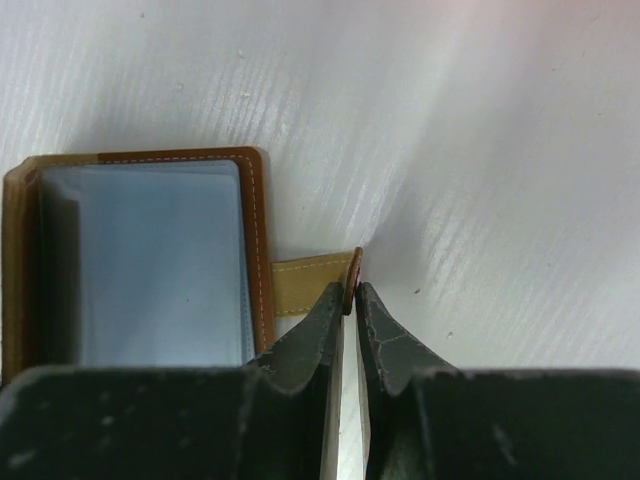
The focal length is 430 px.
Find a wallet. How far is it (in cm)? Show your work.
Pixel: (144, 284)
Opposite edges: (2, 270), (360, 254)
Span in the image = sqrt((360 - 2)^2 + (270 - 254)^2) = 358 px
Physical span ≈ 12.7 cm
Depth = focal length * physical span / span in the image = 430 * 12.7 / 358 = 15.3 cm
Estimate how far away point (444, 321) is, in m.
0.158
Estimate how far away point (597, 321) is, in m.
0.156
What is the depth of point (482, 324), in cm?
15.8
